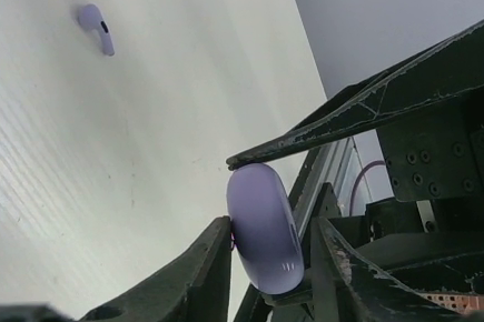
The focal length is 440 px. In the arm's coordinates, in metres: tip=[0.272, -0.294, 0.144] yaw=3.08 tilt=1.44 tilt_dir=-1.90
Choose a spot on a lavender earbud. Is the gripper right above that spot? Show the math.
Lavender earbud: pixel (90, 20)
Spot straight below the gripper: (18, 259)
Error right in the picture: about 0.005 m
Error up in the picture: about 0.145 m
Picture right, in the arm's axes = (cos(yaw), sin(yaw)) = (cos(3.08), sin(3.08)) = (-0.998, 0.062)
Picture up, in the arm's axes = (-sin(yaw), cos(yaw)) = (-0.062, -0.998)
Move = error right * picture right + error up * picture up = 0.005 * (-0.998, 0.062) + 0.145 * (-0.062, -0.998) = (-0.014, -0.144) m
New position = tip + move = (0.272, -0.294) + (-0.014, -0.144) = (0.258, -0.438) m
Distance to move = sqrt((-0.014)^2 + (-0.144)^2) = 0.145 m
Lined up (within 0.02 m)? 0.145 >= 0.02, so no
